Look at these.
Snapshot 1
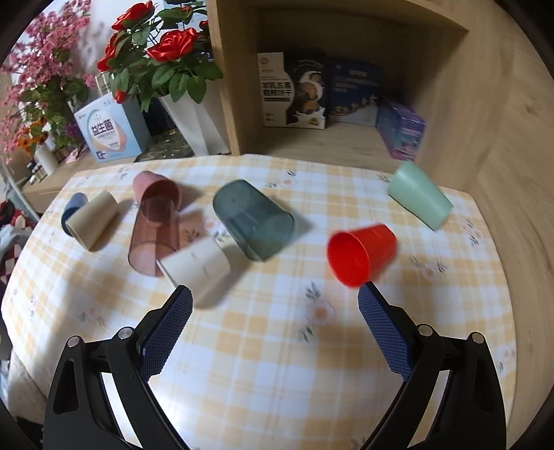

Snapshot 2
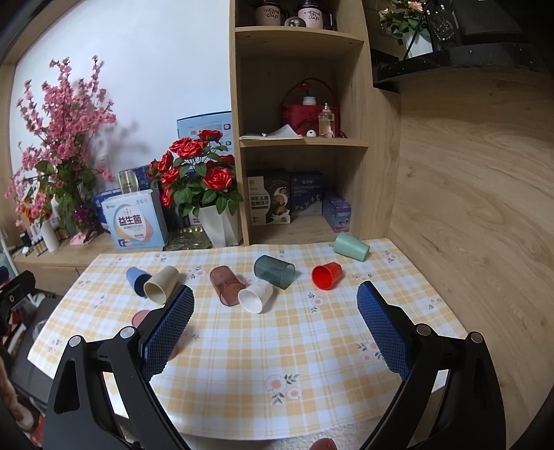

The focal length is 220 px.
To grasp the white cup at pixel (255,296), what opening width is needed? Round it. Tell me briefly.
Probably around 6 cm.
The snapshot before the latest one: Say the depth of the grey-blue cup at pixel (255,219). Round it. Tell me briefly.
It's about 23 cm away.
